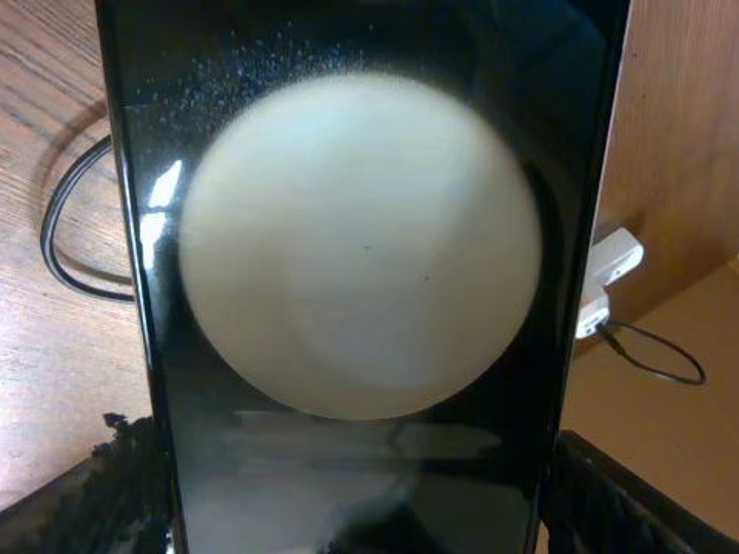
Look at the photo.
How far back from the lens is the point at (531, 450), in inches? Somewhere near 3.6 inches.
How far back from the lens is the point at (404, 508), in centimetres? The camera is 9.5 centimetres from the point at (404, 508).
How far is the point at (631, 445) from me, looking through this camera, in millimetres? Estimated at 758 millimetres.
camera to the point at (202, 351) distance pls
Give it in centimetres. 8.2 centimetres, roughly.
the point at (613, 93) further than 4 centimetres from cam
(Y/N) Y.
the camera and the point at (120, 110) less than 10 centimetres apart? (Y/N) Y.
